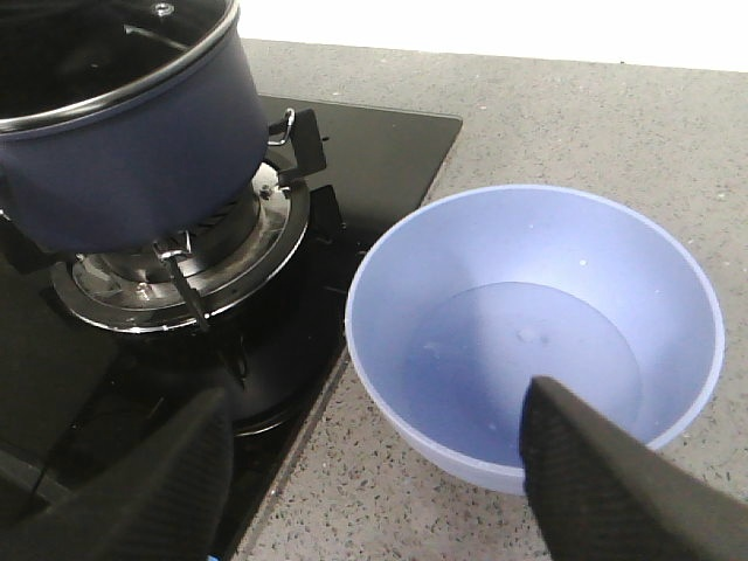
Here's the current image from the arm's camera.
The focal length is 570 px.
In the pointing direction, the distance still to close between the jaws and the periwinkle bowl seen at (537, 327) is 0.168 m.
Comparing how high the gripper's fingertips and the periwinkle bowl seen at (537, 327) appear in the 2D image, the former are lower.
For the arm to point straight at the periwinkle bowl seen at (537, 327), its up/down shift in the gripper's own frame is 0.063 m down.
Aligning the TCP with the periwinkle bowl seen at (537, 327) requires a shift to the right.
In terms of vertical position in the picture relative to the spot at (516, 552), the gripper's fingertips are further up.
